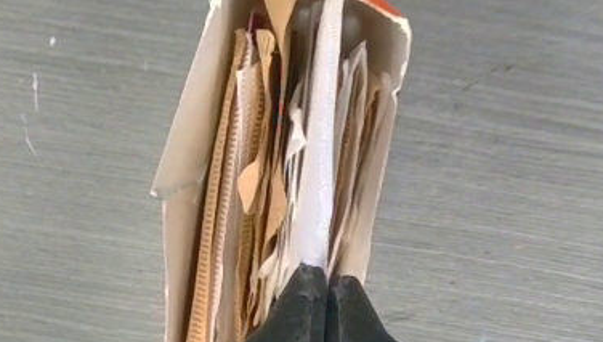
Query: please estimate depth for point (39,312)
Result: 353 mm
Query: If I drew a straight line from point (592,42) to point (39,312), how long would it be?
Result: 302 mm
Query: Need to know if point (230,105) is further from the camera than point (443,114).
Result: no
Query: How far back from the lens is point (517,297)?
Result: 346 mm
